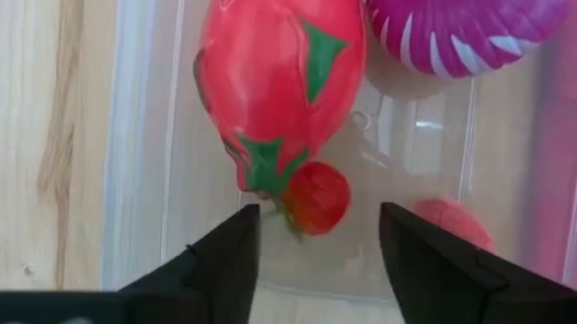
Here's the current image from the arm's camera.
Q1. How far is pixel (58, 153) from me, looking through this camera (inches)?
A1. Around 5.4 in.

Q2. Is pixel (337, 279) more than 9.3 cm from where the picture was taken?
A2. Yes.

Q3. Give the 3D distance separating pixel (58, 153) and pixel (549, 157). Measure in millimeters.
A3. Around 183 mm.

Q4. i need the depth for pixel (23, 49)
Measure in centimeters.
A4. Around 13.7 cm.

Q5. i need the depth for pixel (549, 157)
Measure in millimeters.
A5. Around 125 mm.

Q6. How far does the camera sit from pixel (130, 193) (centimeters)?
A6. Around 13.6 cm.

